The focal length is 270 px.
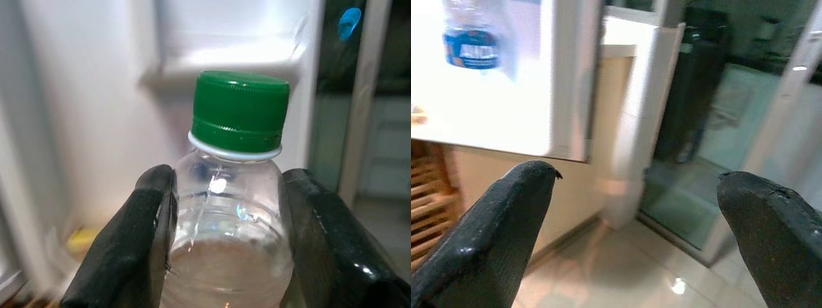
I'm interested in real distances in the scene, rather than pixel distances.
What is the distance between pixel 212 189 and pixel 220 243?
20 mm

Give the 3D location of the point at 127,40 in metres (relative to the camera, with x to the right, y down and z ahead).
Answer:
(-0.077, -0.112, 0.261)

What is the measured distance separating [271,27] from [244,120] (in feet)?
0.825

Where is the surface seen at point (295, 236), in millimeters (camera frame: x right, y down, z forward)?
(30, 27, 87)

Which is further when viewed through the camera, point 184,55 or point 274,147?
point 184,55

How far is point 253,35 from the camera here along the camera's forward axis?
0.920ft

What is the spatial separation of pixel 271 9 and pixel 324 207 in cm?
26.7

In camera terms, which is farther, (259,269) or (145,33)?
(145,33)

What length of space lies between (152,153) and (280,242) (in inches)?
9.31

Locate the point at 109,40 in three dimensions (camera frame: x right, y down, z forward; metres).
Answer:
(-0.094, -0.111, 0.259)

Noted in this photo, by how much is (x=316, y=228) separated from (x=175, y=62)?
0.794 ft

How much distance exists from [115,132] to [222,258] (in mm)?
234

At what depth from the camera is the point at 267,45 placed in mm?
286

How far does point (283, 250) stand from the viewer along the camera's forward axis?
0.092 m

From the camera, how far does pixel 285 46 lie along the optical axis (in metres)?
0.289

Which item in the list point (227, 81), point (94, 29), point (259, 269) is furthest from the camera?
point (94, 29)

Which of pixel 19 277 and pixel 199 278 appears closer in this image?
pixel 199 278

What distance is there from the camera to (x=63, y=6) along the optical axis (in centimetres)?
24.0

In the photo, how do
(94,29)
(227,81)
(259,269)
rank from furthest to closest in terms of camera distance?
(94,29) > (259,269) > (227,81)

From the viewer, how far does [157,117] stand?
296 millimetres

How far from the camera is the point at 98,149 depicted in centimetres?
29.8

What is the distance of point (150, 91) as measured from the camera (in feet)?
0.932

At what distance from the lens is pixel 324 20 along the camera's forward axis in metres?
0.276
